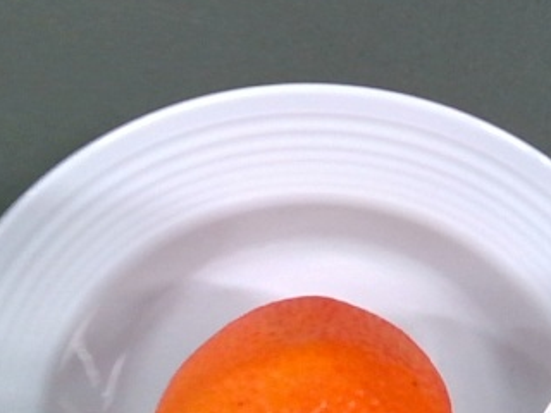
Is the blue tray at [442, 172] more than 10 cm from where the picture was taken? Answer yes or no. no blue tray in view
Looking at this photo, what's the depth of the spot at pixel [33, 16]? 20.8 cm
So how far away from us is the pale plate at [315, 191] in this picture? 18.6 cm
